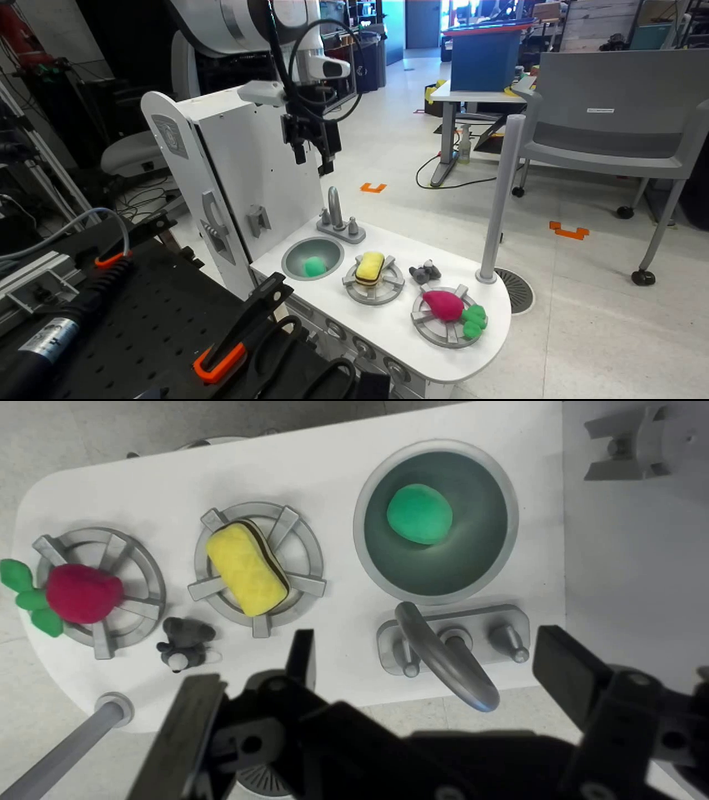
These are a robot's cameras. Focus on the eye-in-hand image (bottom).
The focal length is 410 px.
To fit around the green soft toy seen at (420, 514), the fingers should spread 67 millimetres.
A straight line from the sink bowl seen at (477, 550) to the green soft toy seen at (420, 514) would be 69 millimetres long.
